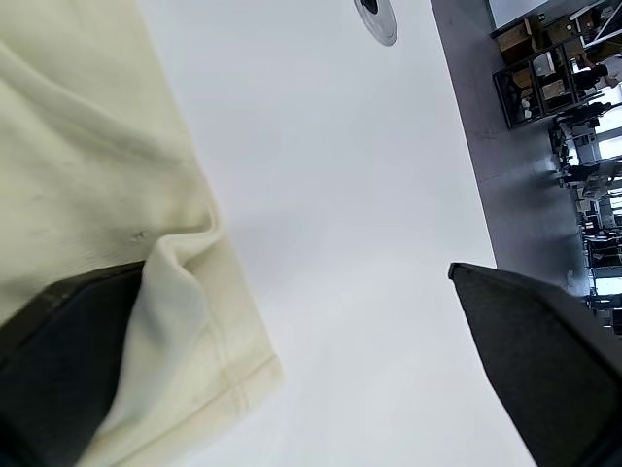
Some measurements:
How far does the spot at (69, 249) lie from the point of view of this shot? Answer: 3.1 inches
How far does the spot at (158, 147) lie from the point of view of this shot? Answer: 3.6 inches
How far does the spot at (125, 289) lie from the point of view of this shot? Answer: 2.8 inches
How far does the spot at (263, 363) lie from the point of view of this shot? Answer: 4.4 inches
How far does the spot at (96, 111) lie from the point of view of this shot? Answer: 3.2 inches
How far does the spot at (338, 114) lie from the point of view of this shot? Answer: 6.8 inches
